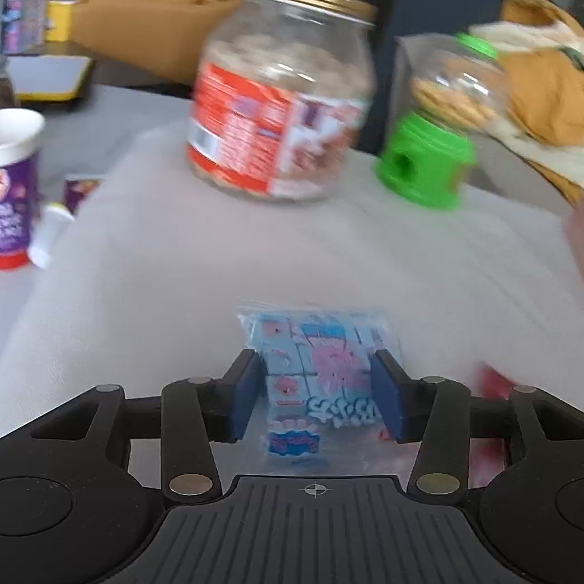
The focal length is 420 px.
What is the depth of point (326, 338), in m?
0.15
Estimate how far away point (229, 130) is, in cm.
24.4
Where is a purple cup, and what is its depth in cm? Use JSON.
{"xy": [1, 182], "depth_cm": 25.1}
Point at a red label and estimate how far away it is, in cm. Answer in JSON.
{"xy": [282, 98], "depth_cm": 22.9}
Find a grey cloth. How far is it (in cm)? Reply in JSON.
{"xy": [178, 250], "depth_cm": 21.2}
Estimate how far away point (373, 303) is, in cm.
22.4
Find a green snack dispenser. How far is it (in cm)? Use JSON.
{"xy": [430, 138], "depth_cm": 32.2}
